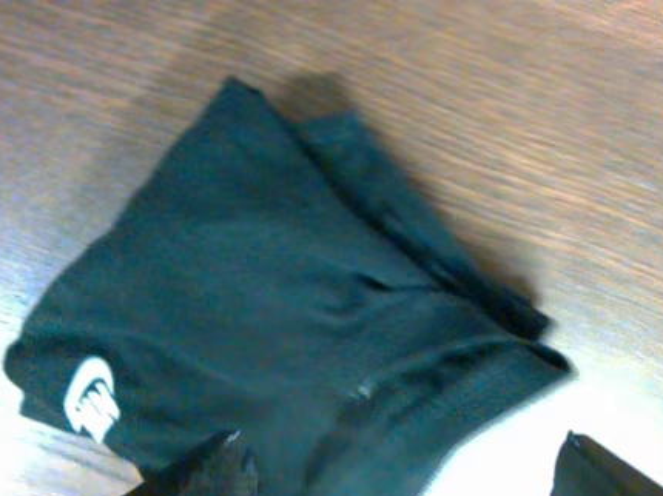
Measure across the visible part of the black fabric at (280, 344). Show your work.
True size ≈ 15.9 cm
Endpoints: (125, 211), (430, 474)
Size in the image = √((430 - 125)² + (474 - 211)²) = 403 px
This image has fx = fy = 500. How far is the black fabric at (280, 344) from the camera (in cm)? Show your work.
Distance from the camera = focal length · true size / size in the image = 500 · 15.9 / 403 = 19.7 cm
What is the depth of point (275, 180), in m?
0.191
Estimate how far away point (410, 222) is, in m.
0.214
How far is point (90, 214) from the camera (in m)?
0.222
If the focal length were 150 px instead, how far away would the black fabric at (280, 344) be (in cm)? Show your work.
Distance from the camera = focal length · true size / size in the image = 150 · 15.9 / 403 = 5.9 cm
